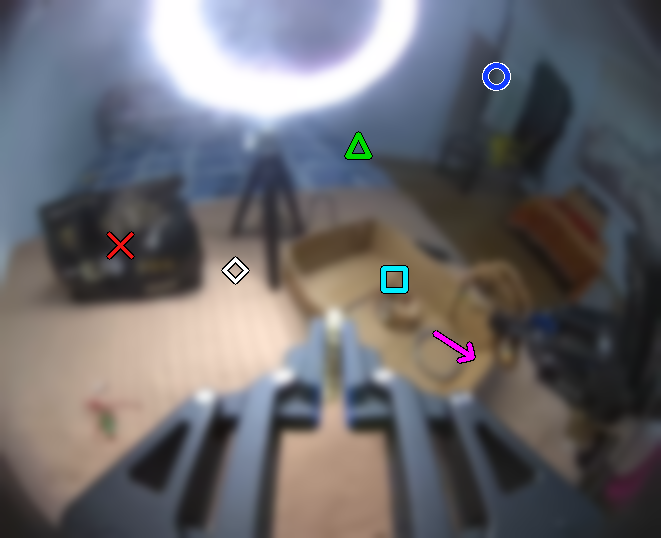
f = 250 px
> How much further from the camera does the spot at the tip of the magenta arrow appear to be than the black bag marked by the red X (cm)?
6.1
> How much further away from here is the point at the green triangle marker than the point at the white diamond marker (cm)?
134.9
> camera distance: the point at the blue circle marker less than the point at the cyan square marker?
no
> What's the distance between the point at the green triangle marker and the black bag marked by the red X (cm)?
173.0
